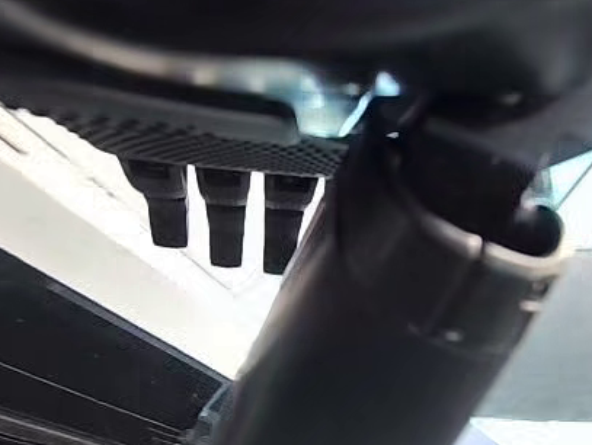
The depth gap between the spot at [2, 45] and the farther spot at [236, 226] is 106 millimetres.
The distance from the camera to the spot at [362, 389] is 63 millimetres.
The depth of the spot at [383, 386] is 62 millimetres.
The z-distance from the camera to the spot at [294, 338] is 68 millimetres.
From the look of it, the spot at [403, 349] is 59 millimetres from the camera.
